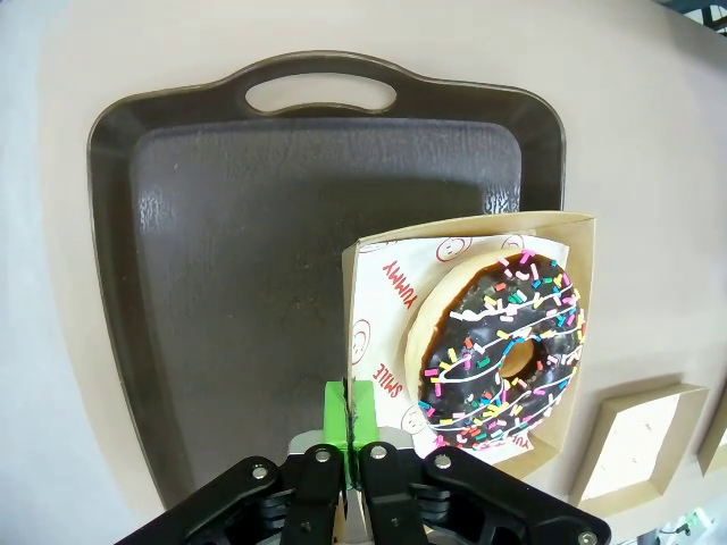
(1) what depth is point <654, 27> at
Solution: 0.216 meters
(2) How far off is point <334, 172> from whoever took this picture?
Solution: 0.238 meters
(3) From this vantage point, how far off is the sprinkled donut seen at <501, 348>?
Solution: 0.153 meters
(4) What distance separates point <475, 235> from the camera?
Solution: 0.158 meters
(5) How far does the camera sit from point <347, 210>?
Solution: 0.245 meters
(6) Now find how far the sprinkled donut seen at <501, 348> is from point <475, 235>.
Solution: 0.045 meters
